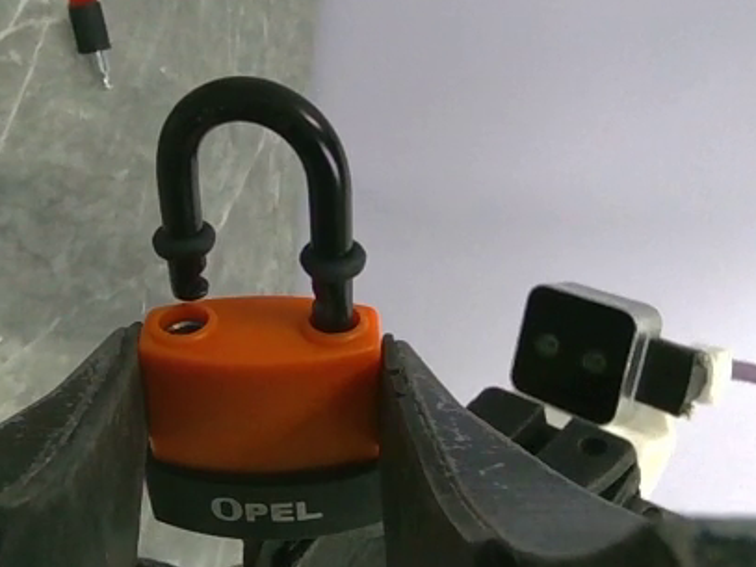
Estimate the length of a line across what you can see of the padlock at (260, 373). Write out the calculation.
Real span: about 7.8 cm
Edge pixels: (260, 80), (260, 538)
Span in the image = 538 - 80 = 458 px
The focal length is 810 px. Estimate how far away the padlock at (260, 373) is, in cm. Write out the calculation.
Depth = focal length * real span / span in the image = 810 * 7.8 / 458 = 13.8 cm
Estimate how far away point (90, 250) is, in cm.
44.8
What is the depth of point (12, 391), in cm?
38.9
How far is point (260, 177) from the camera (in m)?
0.673
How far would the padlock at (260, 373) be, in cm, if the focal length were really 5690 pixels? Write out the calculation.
Depth = focal length * real span / span in the image = 5690 * 7.8 / 458 = 96.9 cm
